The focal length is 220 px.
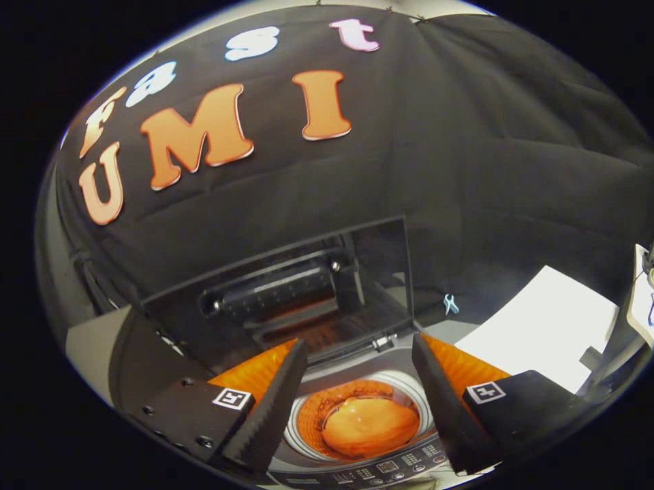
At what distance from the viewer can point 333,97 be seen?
1.987ft

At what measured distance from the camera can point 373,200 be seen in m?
0.804

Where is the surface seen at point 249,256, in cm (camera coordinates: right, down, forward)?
(-28.7, 4.5, 79.0)

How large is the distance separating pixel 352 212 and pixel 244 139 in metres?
0.488

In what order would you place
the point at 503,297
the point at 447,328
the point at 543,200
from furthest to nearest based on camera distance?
1. the point at 447,328
2. the point at 503,297
3. the point at 543,200

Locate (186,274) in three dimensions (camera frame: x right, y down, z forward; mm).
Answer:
(-564, 124, 753)

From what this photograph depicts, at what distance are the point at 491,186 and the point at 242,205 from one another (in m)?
0.944

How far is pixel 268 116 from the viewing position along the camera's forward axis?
595 millimetres

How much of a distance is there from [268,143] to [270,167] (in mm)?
94

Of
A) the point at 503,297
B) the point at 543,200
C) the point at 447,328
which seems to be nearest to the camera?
the point at 543,200

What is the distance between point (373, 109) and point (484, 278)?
95.7 centimetres

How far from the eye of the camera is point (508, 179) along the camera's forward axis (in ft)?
2.054

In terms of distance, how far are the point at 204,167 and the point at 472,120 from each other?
1.022 m

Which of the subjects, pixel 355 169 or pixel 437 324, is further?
pixel 437 324

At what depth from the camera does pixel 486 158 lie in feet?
2.171

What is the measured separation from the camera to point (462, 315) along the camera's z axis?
994 mm

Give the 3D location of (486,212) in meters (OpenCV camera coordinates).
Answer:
(0.655, -0.165, 0.748)

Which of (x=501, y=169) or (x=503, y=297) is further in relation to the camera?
(x=503, y=297)

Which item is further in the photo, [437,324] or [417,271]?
[437,324]

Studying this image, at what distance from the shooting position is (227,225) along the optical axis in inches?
28.49

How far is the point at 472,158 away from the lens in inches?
27.69

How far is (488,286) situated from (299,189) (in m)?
0.964

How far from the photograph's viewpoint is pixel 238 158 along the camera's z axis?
637mm
